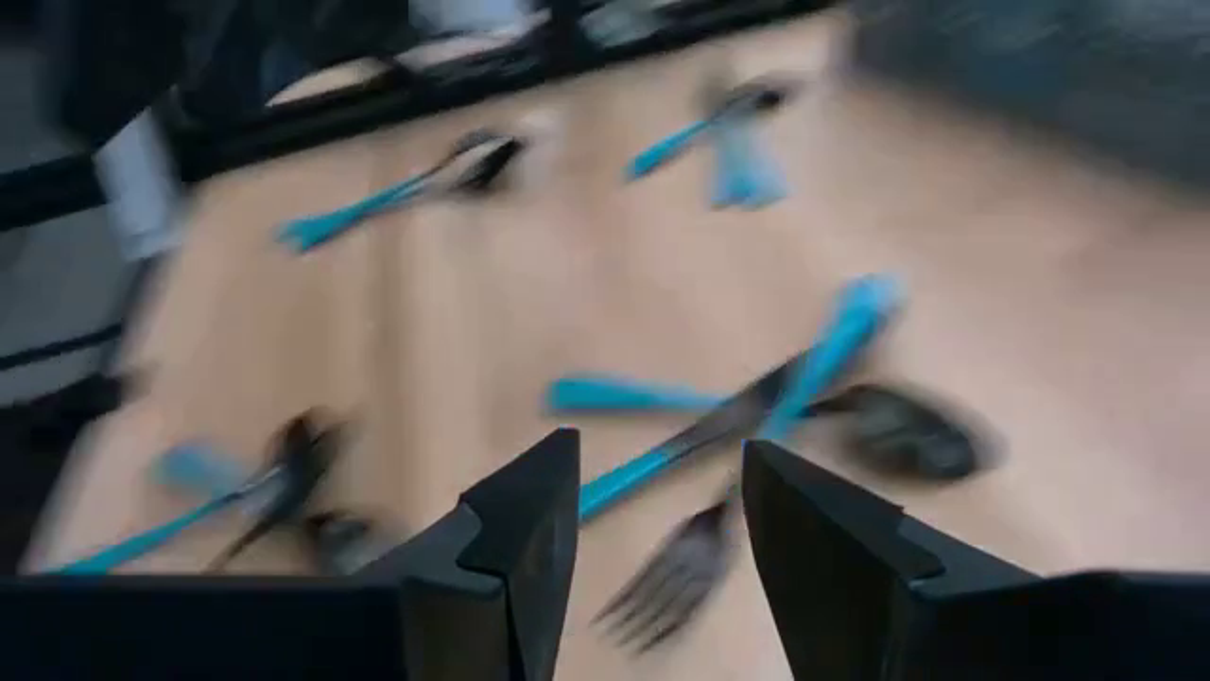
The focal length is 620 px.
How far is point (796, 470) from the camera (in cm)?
8.7
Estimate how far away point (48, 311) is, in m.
0.434
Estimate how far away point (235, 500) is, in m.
0.291
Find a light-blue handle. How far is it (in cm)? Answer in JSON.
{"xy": [305, 233], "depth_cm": 44.0}
